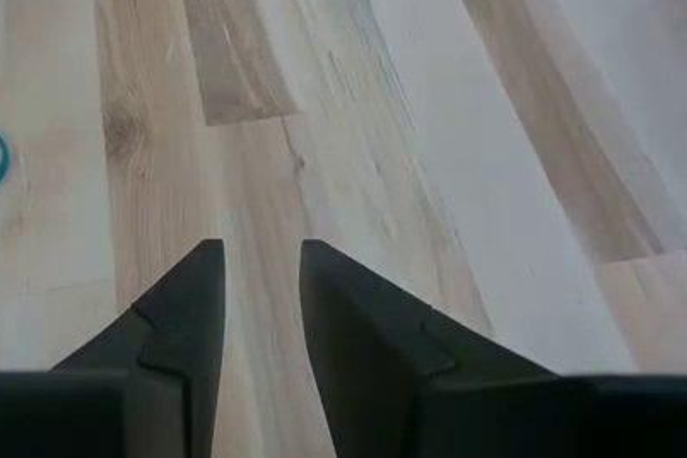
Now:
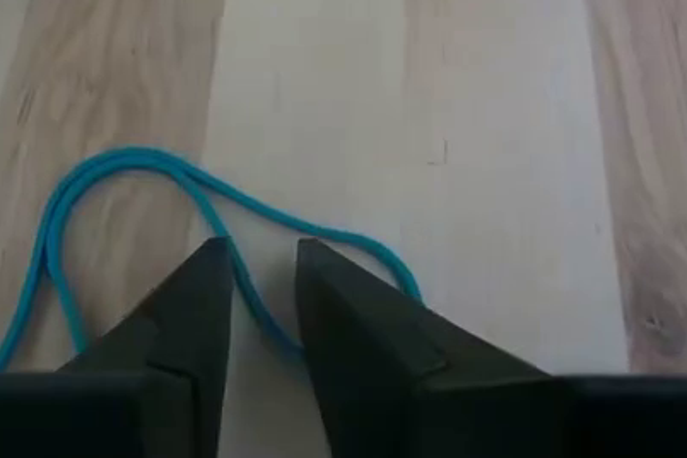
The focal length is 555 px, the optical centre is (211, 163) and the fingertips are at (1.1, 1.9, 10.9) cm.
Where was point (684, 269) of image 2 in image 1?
[132, 104]
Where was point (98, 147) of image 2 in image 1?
out of view
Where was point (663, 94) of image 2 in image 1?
[127, 35]
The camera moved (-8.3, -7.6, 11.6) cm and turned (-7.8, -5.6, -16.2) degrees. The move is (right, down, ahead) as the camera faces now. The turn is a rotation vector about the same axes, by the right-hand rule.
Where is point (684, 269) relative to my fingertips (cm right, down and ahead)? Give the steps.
Same point in image 1: (132, 104)
Lens distortion: small
Corrected for the turn = (132, 104) rotated by (7.8, 5.6, 16.2) degrees = (215, 15)
Shift in x = 215 - 684 = -469 px
Pixels from centre = 215 - 211 = 4 px
Depth = (focal length · move right - pixels from centre · move ahead) / shift = (555 · (-8.3) - 4 · 11.6) / (-469) = (-4606.5 - 46.4) / (-469) = -4652.9 / (-469) = 9.9 cm
Right of the camera = (x - centre x) · depth / focal length = (684 - 211) · 9.9 / 555 = 8.4 cm
Down from the camera = (y - centre y) · depth / focal length = (269 - 163) · 9.9 / 555 = 1.9 cm
From the fingertips = (right, down, depth) - fingertips = (8.4, 1.9, 9.9) - (1.1, 1.9, 10.9) = (7.3, 0.0, -1.0) cm
Is that point where the fingertips would close? no
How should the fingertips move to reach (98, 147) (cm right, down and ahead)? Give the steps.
Same point in image 1: out of view, so can't triangulate
Estimated depth ≈ 10.2 cm
Right of the camera = (x - centre x) · depth / focal length = (98 - 211) · 10.2 / 555 = -2.1 cm
Down from the camera = (y - centre y) · depth / focal length = (147 - 163) · 10.2 / 555 = -0.3 cm
From the fingertips = (right, down, depth) - fingertips = (-2.1, -0.3, 10.2) - (1.1, 1.9, 10.9) = (-3.2, -2.2, -0.7) cm
Is that point where the fingertips would close? no
